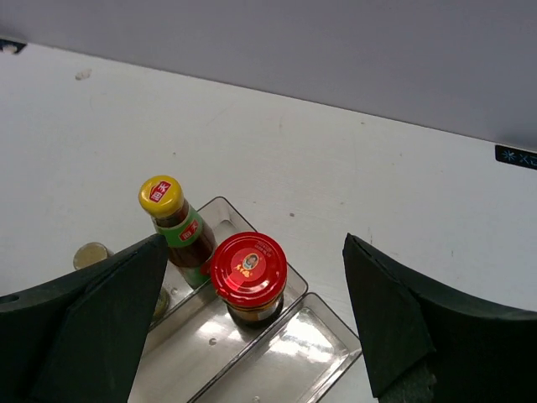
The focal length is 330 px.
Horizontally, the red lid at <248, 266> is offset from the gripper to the left.
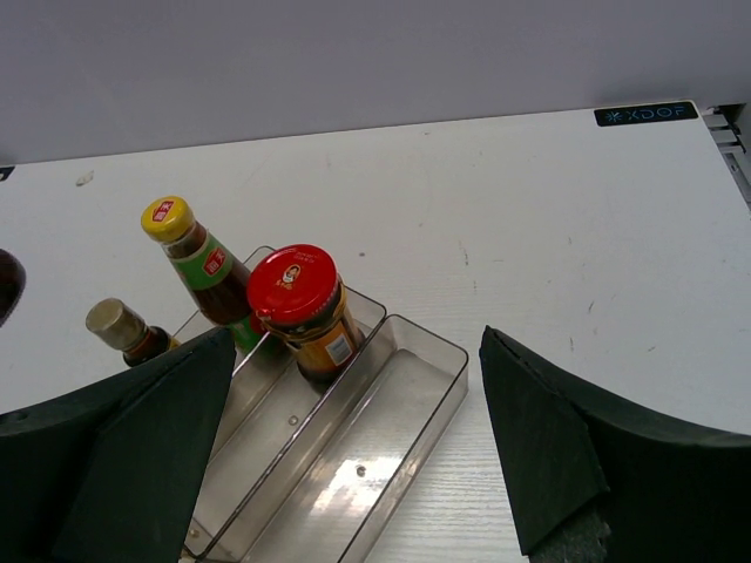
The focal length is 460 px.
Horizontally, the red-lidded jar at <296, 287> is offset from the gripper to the left.
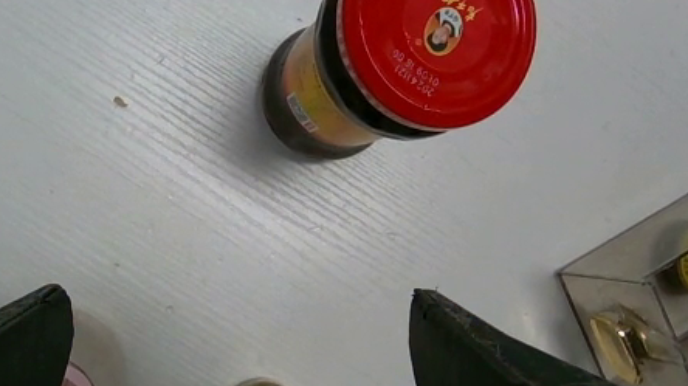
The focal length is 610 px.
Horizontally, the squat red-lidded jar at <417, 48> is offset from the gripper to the right.
